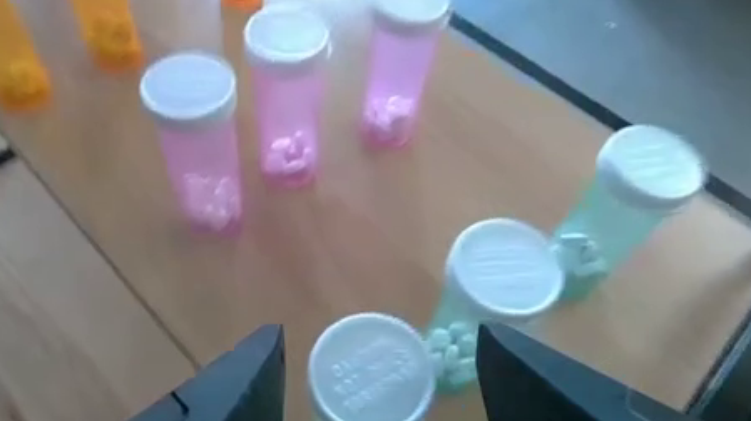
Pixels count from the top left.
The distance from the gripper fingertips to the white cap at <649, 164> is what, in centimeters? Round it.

approx 9 cm

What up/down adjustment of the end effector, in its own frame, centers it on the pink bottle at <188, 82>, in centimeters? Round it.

Move the gripper 5 cm up.

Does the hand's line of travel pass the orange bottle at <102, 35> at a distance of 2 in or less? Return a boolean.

false

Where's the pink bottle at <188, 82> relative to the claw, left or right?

Left, that's it.

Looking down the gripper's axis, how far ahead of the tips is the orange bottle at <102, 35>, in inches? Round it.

6 in from the fingertips.

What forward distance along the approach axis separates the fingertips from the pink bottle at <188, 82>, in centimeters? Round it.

6 cm forward.

